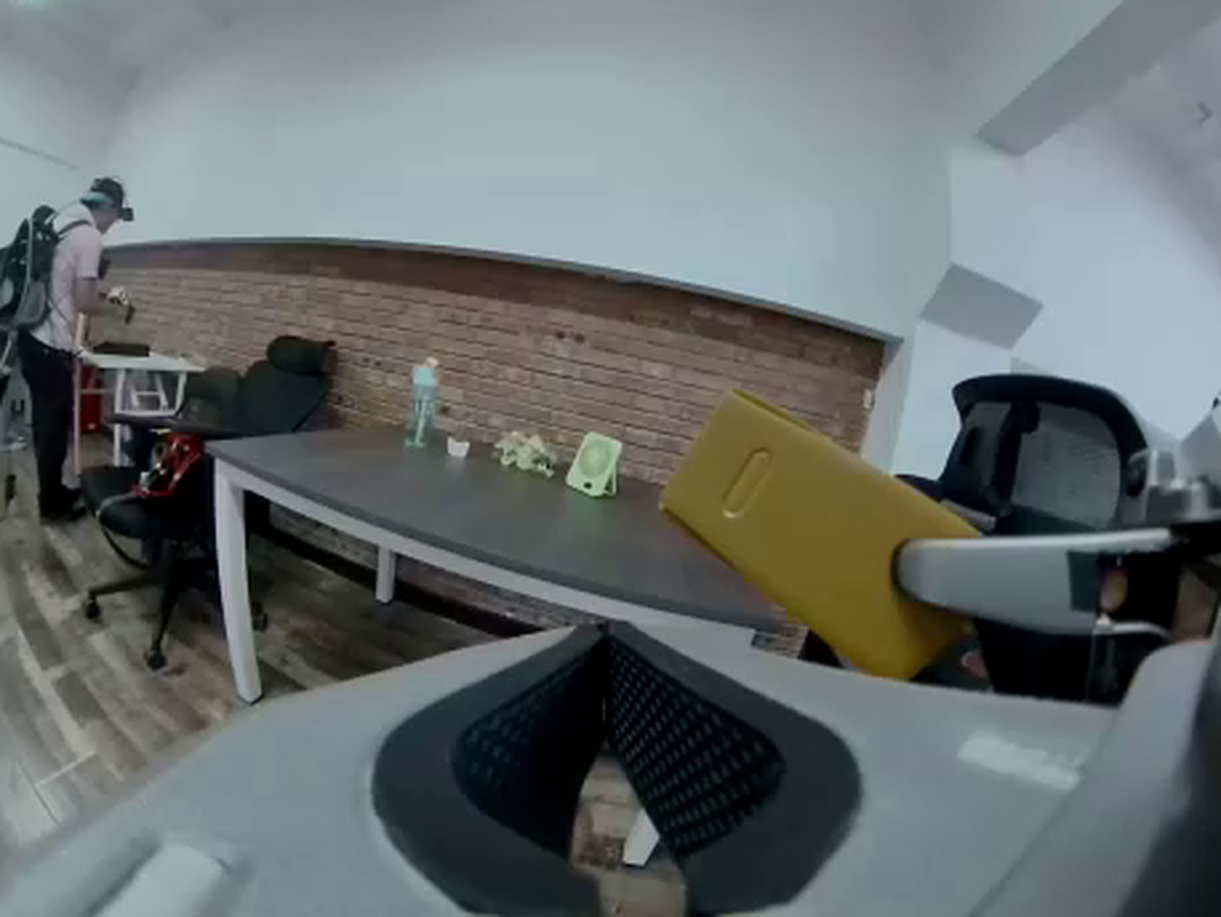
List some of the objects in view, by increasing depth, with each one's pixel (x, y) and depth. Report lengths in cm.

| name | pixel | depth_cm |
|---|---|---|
| yellow box | [814, 526] | 17.4 |
| white desk | [473, 518] | 74.6 |
| pale green toy | [595, 467] | 112.6 |
| light blue bottle | [425, 374] | 118.7 |
| pale green toy | [515, 449] | 123.6 |

